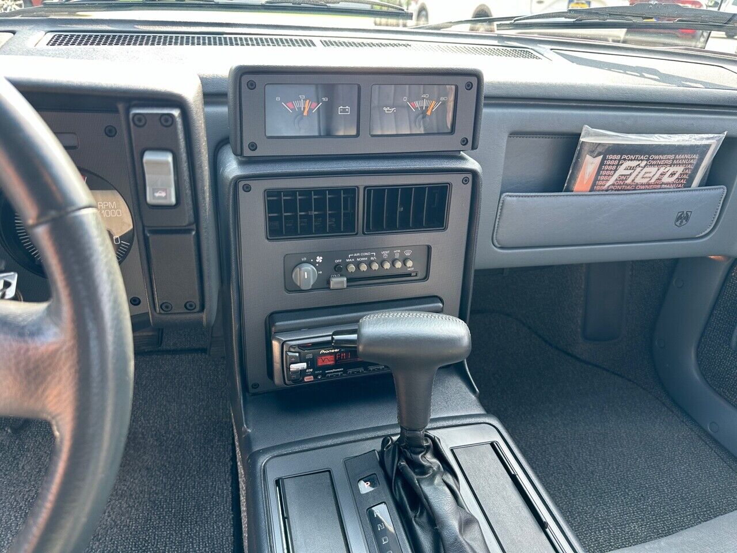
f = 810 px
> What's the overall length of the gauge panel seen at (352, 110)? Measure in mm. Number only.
262
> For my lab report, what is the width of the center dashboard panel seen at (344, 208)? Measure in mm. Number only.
300
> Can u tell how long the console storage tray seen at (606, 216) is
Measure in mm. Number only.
305
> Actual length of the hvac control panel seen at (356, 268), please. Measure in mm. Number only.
164
